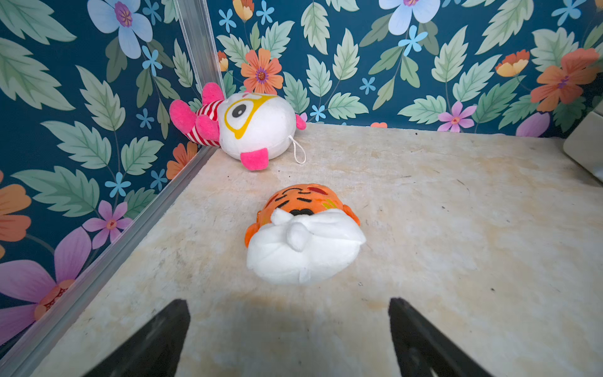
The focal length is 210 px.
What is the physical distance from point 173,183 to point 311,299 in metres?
0.298

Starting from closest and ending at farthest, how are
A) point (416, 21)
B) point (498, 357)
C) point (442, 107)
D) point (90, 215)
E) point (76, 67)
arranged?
point (498, 357) → point (76, 67) → point (90, 215) → point (416, 21) → point (442, 107)

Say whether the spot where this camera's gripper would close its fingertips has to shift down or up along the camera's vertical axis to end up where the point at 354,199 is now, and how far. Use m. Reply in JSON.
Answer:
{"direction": "up", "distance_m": 0.039}

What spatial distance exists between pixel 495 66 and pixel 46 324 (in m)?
0.632

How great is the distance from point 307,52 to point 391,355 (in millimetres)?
396

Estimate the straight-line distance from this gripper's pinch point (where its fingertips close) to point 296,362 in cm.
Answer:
8.2

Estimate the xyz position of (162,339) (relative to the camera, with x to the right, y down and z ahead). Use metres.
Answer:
(-0.042, 0.045, 0.068)

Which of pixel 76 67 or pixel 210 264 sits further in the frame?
pixel 76 67

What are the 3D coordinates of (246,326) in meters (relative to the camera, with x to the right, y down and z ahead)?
(-0.037, 0.100, 0.165)

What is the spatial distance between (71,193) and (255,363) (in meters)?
0.265

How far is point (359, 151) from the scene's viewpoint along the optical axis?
0.345 metres

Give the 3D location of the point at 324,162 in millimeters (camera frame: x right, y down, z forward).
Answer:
(47, -38, 322)

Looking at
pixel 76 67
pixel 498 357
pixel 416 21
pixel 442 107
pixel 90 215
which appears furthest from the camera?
pixel 442 107

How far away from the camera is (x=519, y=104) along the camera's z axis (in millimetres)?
336

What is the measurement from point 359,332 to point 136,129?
1.177ft

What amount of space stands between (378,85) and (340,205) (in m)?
0.283

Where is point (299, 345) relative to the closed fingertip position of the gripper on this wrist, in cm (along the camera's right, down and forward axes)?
(0.4, 5.7, 5.9)

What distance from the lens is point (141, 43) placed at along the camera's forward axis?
0.958 ft

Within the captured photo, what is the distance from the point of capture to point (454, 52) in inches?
12.59

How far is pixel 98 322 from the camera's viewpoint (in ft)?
0.568

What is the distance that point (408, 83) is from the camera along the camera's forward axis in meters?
0.356

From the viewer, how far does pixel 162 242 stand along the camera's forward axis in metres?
0.229

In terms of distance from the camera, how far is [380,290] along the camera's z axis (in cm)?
18.1

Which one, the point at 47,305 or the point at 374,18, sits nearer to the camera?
the point at 47,305

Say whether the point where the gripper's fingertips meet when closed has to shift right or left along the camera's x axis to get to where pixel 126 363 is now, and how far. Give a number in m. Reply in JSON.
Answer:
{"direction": "left", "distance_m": 0.048}

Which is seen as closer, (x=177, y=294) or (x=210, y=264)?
(x=177, y=294)

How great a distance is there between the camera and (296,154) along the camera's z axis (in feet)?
1.132
